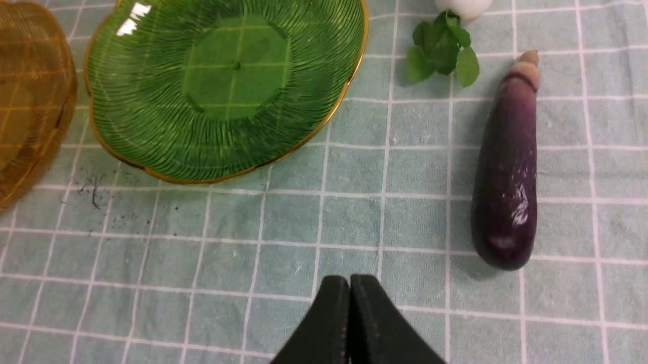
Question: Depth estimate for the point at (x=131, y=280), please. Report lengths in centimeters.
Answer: 37.0 cm

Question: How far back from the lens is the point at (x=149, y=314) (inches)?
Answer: 14.1 in

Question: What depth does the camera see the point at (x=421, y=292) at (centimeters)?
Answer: 31.9 cm

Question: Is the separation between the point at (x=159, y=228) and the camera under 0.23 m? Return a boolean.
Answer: false

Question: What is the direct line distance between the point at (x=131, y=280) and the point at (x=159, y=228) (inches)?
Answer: 1.8 in

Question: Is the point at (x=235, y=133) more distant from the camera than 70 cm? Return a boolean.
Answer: false

